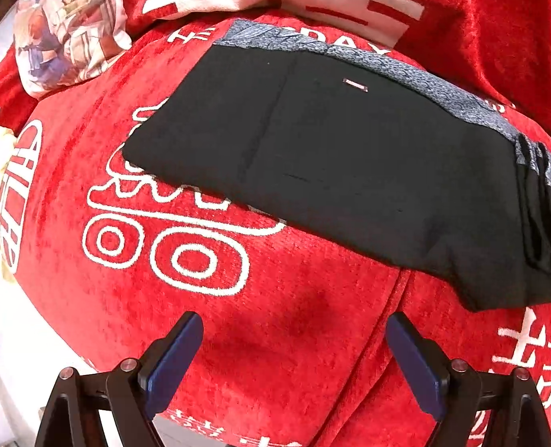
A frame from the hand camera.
Q1. Find the depth of pixel (x=298, y=381).
A1. 15.5 centimetres

Q2. How far into the scene is pixel (x=312, y=427), counting from the camera?
A2. 15.1 centimetres

Q3. distance from pixel (x=448, y=140) to pixel (x=407, y=77)?
A3. 6.9 centimetres

